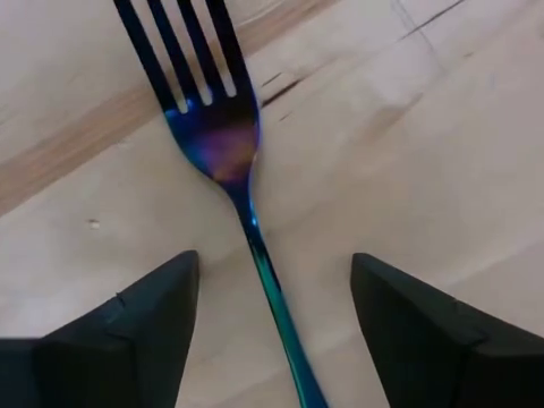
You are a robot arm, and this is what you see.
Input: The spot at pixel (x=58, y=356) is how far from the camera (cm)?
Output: Around 3.8 cm
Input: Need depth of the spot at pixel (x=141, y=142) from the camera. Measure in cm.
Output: Around 9.9 cm
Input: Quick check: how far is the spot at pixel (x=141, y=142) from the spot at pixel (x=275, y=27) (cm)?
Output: Around 4.7 cm
